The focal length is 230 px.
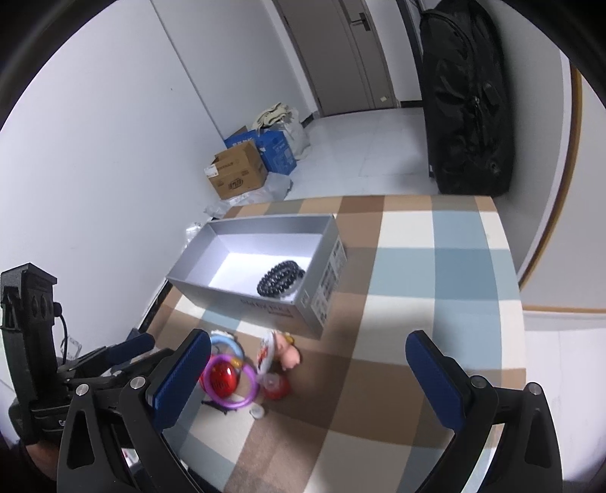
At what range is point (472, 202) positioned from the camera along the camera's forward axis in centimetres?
23.6

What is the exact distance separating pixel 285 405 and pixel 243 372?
0.055 metres

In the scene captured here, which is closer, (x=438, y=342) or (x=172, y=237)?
(x=438, y=342)

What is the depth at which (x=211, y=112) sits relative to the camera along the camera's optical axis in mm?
1082

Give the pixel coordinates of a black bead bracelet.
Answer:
(281, 281)

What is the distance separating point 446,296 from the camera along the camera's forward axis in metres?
0.180

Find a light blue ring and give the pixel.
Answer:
[228, 342]

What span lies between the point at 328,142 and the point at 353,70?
39.16 inches

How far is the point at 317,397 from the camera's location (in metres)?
0.163

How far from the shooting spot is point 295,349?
190 mm

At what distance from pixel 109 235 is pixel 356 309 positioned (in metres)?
1.010

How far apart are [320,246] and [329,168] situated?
1.249m

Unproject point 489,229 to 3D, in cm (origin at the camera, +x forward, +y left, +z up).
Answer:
(20.3, -20.1, 3.8)

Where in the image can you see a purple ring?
(235, 387)

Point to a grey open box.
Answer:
[227, 288]

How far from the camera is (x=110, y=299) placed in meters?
0.710

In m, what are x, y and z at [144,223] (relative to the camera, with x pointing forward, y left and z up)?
(0.849, 0.744, 0.181)

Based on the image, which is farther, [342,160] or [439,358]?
[342,160]

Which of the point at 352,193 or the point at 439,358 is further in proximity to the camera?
the point at 352,193

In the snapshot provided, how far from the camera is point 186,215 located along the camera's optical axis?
105.9 cm

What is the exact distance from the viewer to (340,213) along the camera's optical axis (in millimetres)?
308
